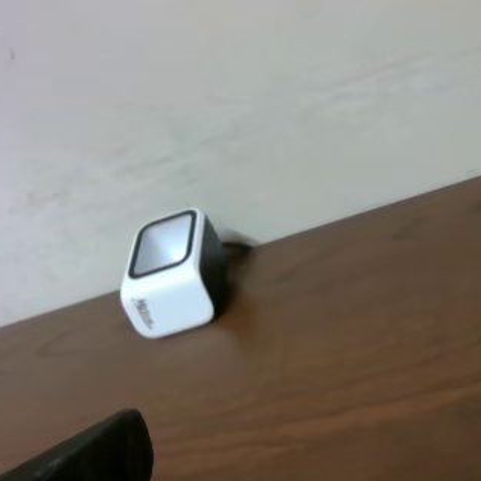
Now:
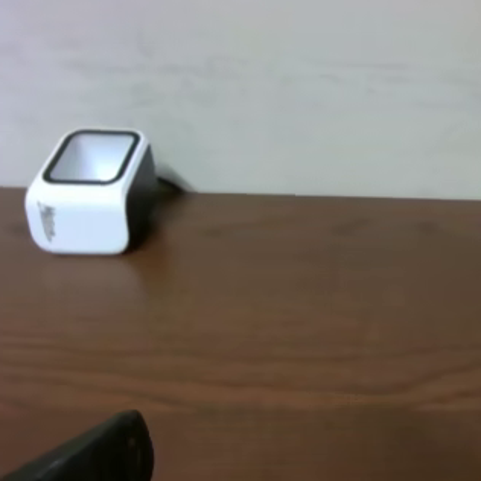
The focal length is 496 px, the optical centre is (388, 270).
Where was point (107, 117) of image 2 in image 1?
[166, 205]
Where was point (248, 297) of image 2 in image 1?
[329, 326]
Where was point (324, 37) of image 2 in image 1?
[325, 61]
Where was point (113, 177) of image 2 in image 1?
[184, 255]
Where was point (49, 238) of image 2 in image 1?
[149, 326]
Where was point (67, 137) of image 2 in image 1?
[139, 234]
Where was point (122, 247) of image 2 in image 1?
[210, 314]
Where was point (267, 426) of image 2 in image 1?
[373, 443]
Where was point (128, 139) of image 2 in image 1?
[187, 217]
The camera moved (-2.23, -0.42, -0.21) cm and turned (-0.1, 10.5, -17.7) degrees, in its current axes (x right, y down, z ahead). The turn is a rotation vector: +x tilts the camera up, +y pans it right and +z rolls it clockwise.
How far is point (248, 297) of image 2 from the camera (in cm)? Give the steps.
Match in image 1: (329, 326)
Lens distortion: small
Corrected for the turn = (329, 326) rotated by (0.1, -10.5, 17.7) degrees = (220, 292)
Disparity in x = 220 − 248 = -28 px
Pixels from centre = 220 − 388 = -168 px
Depth = (focal length × move right − pixels from centre × move ahead) / disparity = (496 × (-2.23) − (-168) × (-0.21)) / (-28) = (-1106.08 − 35.28) / (-28) = -1141.36 / (-28) = 40.8 cm
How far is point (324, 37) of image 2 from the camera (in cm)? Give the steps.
Match in image 1: (325, 61)
Lens distortion: small
Corrected for the turn = (325, 61) rotated by (0.1, -10.5, 17.7) degrees = (301, 30)
Disparity in x = 301 − 324 = -23 px
Pixels from centre = 301 − 388 = -87 px
Depth = (focal length × move right − pixels from centre × move ahead) / disparity = (496 × (-2.23) − (-87) × (-0.21)) / (-23) = (-1106.08 − 18.27) / (-23) = -1124.35 / (-23) = 48.9 cm
